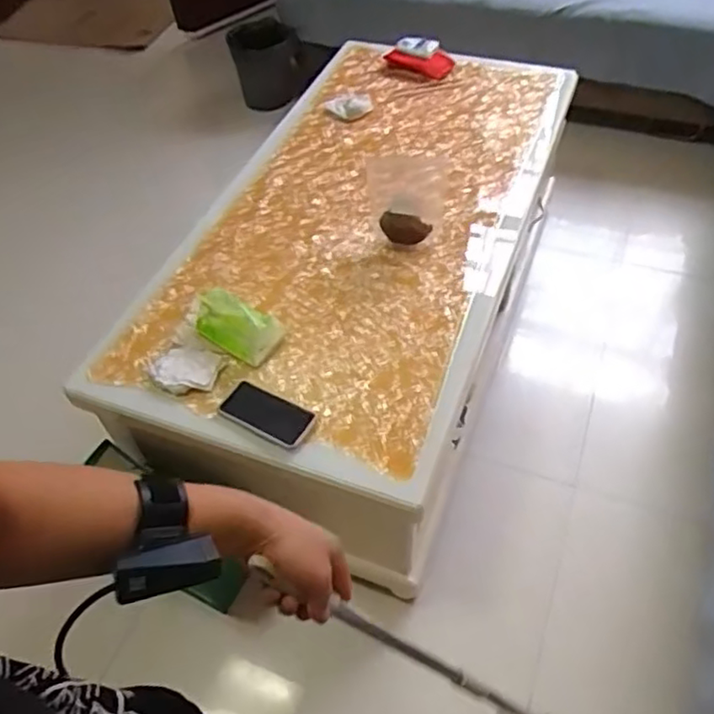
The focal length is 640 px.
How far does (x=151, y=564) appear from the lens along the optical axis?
1.439ft

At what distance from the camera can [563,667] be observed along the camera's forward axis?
1.27m

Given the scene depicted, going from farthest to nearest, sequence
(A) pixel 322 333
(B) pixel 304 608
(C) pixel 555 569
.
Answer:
(C) pixel 555 569 → (A) pixel 322 333 → (B) pixel 304 608

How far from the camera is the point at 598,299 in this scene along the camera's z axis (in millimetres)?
2680

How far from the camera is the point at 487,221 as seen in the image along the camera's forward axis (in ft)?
4.77

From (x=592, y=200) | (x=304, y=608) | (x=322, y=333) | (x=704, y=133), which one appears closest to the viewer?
(x=304, y=608)

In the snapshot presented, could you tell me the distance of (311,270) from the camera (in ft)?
4.38

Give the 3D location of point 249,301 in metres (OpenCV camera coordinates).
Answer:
(-0.215, -0.112, 1.280)

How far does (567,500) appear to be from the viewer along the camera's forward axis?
1.45 metres

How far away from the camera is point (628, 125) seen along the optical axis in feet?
7.27

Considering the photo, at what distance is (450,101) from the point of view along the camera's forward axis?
1706mm

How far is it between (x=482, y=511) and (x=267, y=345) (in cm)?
62.4

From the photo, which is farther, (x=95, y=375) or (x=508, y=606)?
(x=508, y=606)

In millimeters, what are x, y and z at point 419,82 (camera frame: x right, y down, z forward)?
(175, -766, 1778)

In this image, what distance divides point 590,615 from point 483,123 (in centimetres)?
119.6

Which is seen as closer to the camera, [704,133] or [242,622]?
[242,622]

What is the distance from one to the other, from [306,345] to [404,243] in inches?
13.15

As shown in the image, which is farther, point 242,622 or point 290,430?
point 242,622

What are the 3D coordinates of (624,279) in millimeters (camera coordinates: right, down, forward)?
(1082, -315, 2585)

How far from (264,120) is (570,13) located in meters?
1.21

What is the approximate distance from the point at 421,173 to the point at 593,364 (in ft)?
5.08

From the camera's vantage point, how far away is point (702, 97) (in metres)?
2.09

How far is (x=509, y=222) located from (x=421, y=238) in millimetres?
247
